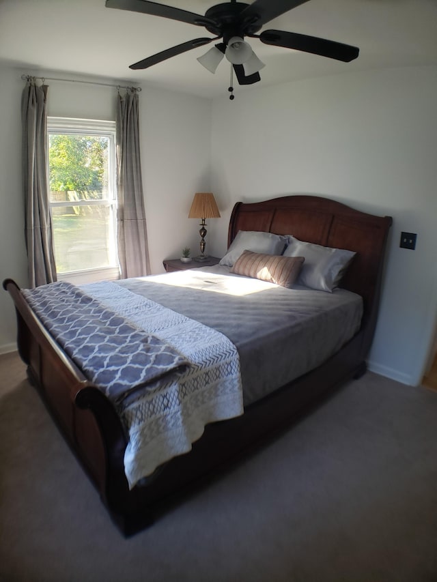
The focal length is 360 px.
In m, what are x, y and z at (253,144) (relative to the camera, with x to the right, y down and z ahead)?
(0.37, -1.55, 3.86)

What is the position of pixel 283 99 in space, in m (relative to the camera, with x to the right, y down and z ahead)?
(0.62, -1.83, 3.48)

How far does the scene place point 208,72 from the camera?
312 centimetres

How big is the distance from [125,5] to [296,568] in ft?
8.05

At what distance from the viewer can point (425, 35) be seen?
6.68 ft

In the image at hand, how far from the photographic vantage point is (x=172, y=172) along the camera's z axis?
4.09 meters

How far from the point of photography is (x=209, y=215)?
407 centimetres

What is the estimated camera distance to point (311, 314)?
8.08 feet

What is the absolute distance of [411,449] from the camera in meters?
2.29

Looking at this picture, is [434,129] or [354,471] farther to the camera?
[434,129]

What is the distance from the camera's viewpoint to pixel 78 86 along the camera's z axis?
3283mm

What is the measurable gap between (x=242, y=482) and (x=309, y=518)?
1.25 ft

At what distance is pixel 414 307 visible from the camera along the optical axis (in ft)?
9.60

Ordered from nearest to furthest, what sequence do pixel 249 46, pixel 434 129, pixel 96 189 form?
pixel 249 46 → pixel 434 129 → pixel 96 189

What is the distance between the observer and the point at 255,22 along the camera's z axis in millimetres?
1601

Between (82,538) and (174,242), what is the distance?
3.15 meters

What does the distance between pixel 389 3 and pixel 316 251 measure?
1768 mm

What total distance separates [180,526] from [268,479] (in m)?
0.55

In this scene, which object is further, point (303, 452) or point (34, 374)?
point (34, 374)

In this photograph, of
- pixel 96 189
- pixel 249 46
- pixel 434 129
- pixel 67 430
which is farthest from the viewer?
pixel 96 189

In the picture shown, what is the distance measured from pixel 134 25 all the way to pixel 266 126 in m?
1.90

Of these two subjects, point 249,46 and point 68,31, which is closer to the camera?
point 249,46

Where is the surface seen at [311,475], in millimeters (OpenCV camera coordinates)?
(525, 1046, 2070)
